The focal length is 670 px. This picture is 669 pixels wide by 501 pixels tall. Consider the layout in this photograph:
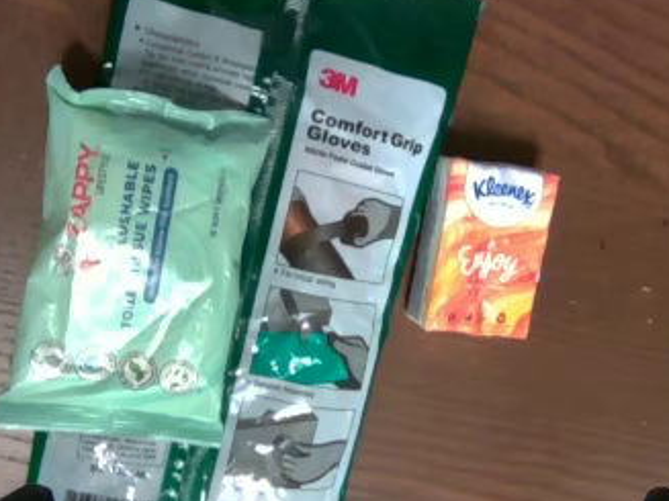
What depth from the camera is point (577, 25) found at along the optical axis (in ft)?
0.99

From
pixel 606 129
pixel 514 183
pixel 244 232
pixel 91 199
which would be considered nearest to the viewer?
pixel 91 199

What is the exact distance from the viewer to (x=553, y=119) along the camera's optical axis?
1.009 feet

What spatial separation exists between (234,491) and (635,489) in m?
0.23

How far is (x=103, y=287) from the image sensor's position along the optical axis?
232mm

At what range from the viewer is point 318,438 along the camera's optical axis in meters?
0.28

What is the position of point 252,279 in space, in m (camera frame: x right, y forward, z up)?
(-0.032, 0.263, -0.012)

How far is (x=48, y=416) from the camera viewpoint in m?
0.24

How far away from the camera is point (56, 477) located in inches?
10.25

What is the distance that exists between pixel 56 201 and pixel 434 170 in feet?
0.48

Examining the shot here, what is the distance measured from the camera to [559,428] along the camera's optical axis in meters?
0.34

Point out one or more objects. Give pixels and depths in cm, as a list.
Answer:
- light green wipes pack (131, 250): 23.1 cm
- long dark green glove pack (316, 168): 26.3 cm

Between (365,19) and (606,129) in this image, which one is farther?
(606,129)

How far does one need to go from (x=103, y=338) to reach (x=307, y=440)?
0.319 ft

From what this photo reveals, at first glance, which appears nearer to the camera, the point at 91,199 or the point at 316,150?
the point at 91,199

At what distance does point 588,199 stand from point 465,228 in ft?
0.28

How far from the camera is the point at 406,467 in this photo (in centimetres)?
31.8

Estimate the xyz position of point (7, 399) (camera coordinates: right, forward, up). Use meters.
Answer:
(-0.118, 0.237, -0.054)
